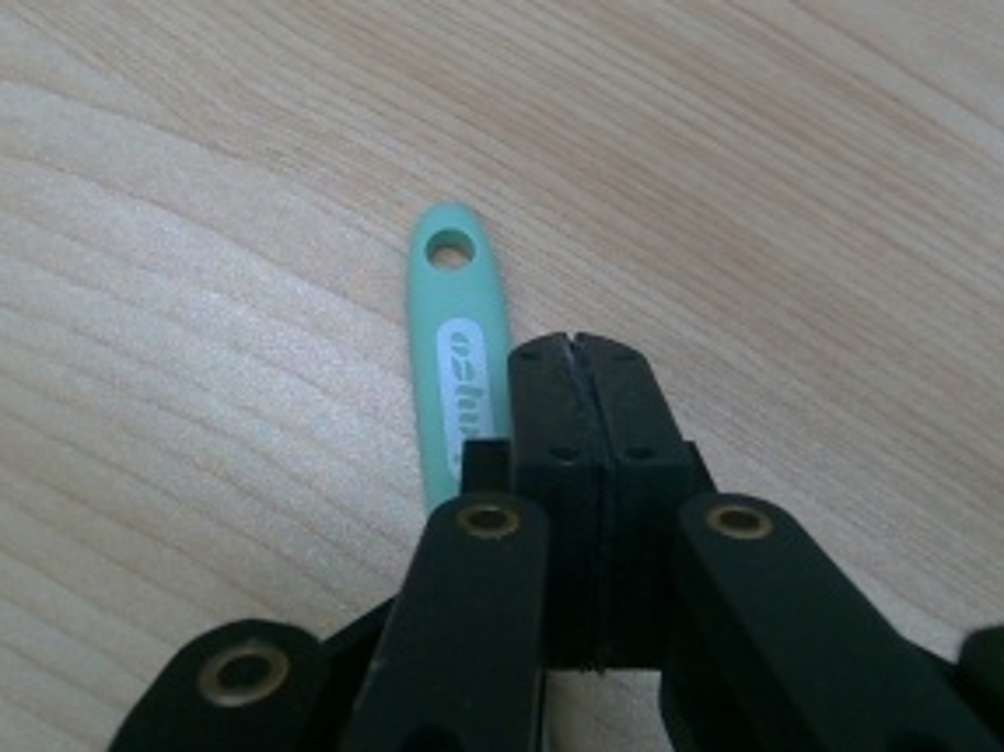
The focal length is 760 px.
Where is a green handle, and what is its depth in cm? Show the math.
Location: (449, 341)
Opposite edges: (409, 358), (507, 352)
Apparent size = √((507 − 409)² + (358 − 352)²) = 98 px
True size ≈ 1.5 cm
Distance = focal length × true size ÷ apparent size = 760 × 1.5 ÷ 98 = 11.6 cm
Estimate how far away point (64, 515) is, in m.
0.11
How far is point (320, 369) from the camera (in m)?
0.12
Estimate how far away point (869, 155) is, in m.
0.14
